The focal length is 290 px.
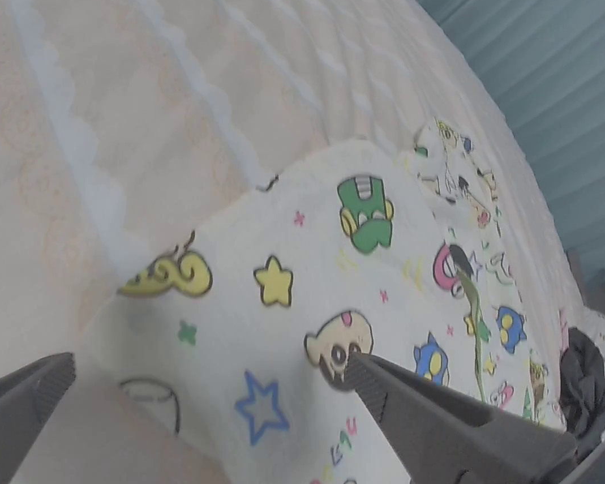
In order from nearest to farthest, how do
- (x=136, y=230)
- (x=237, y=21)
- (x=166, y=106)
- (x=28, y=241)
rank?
(x=28, y=241), (x=136, y=230), (x=166, y=106), (x=237, y=21)

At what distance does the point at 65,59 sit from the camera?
0.090 m

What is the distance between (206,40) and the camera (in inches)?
6.00

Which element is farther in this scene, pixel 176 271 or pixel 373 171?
pixel 373 171

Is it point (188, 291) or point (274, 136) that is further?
point (274, 136)

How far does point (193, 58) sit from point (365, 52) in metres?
0.237

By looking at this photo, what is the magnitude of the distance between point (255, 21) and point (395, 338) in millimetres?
245

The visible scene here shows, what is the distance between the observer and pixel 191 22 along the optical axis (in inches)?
5.90

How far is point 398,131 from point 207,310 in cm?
24.3

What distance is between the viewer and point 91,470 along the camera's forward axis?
6.6 centimetres

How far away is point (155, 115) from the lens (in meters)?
0.115

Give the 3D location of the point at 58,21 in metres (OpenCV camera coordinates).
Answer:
(-0.119, -0.117, 0.090)

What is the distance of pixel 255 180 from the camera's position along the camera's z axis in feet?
0.461

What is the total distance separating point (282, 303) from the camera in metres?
0.127

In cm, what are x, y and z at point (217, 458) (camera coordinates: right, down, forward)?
(-2.6, 8.1, 9.2)

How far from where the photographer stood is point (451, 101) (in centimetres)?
46.2

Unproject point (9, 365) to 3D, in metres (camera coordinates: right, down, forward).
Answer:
(-0.087, 0.043, 0.058)

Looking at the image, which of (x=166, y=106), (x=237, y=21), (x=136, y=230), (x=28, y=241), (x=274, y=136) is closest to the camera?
(x=28, y=241)

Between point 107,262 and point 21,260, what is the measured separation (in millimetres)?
31

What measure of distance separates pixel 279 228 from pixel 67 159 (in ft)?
0.318

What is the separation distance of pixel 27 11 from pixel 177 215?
14.5 centimetres

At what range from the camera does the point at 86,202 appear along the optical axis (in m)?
0.086

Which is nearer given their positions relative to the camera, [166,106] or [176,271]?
[176,271]
